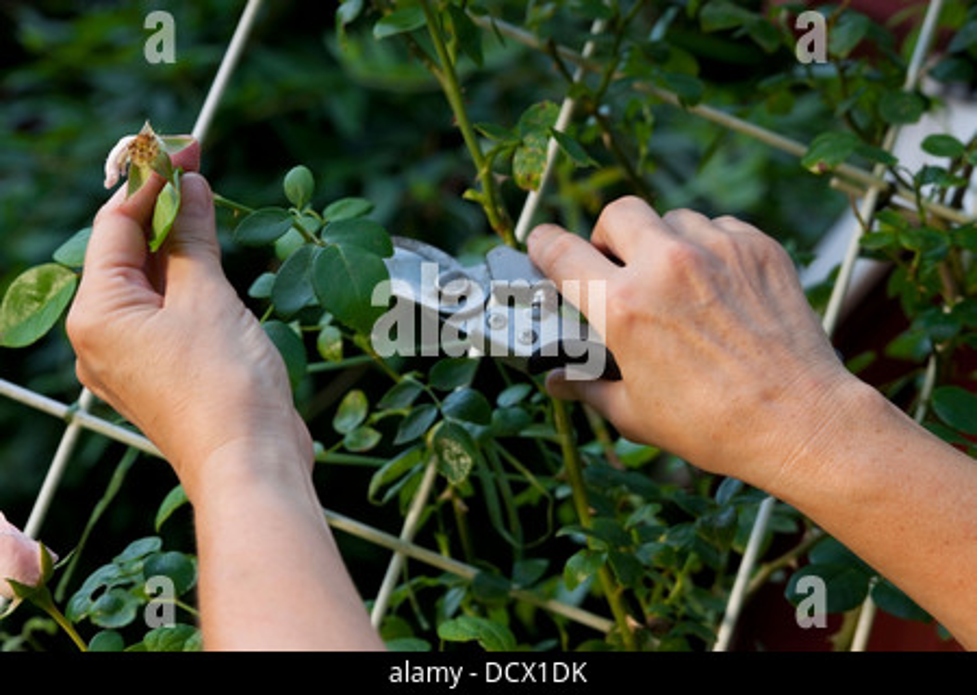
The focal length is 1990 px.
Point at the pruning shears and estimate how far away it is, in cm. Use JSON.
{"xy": [489, 311], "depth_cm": 88.4}
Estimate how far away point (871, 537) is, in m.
0.80
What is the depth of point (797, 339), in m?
0.83
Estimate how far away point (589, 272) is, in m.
0.84
